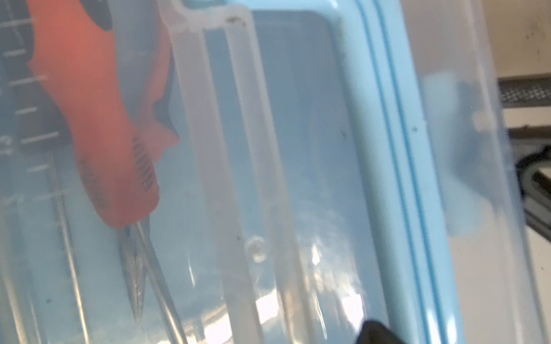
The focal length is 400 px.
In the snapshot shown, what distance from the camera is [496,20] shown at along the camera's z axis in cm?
29.9

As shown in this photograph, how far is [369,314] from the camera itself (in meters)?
0.226

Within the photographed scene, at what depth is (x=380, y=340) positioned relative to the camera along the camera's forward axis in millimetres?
101

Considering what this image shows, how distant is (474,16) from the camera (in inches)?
11.43
